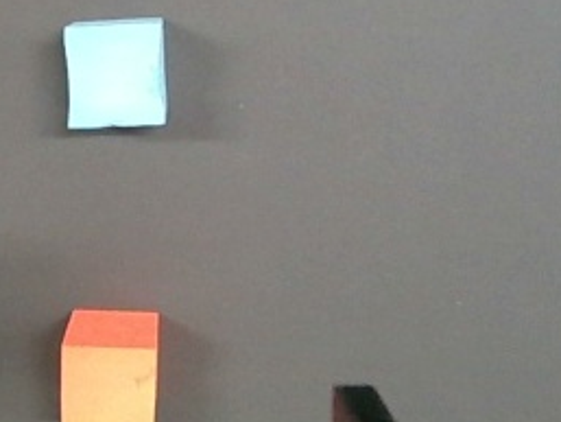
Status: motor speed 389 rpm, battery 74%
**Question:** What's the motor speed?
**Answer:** The motor speed is 389 rpm.

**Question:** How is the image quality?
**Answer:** The image is somewhat soft and grainy, though the main shapes are easy to make out.

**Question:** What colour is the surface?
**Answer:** Brownish grey

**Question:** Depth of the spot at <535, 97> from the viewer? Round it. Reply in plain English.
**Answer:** The range from the camera to the spot at <535, 97> is 59 centimeters.

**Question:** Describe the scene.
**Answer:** A light blue block and an orange block sit on a plain grey surface, both towards the left. The orange one is cut off by the bottom edge of the photo. A dark object, probably part of the gripper, pokes in at the bottom, and the rest of the surface is empty.

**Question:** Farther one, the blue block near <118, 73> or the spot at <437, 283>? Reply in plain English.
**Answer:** As for the blue block near <118, 73> and the spot at <437, 283>, the farther away is the spot at <437, 283>.

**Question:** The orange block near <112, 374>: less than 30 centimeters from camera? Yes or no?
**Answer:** no

